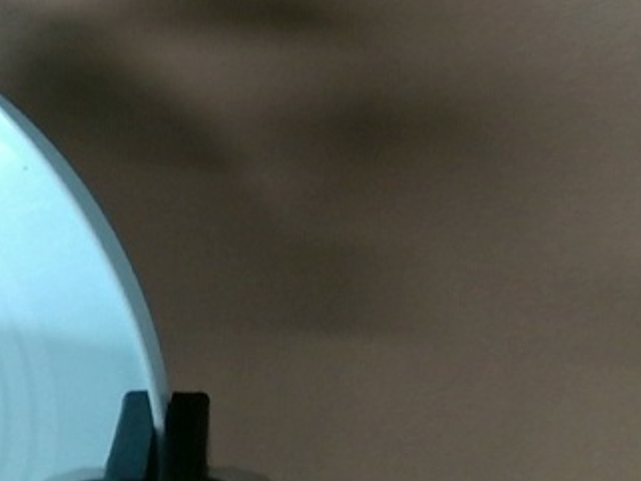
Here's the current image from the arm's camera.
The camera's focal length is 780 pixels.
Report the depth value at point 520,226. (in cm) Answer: Depth: 21.9 centimetres.
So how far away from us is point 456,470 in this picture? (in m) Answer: 0.250 metres or so.
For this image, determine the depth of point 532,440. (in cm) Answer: Point 532,440 sits about 24.2 centimetres away.
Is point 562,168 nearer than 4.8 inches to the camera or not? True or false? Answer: false
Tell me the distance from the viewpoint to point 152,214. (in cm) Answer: 23.6 centimetres from the camera.
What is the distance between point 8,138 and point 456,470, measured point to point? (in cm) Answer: Approximately 17.0 centimetres.
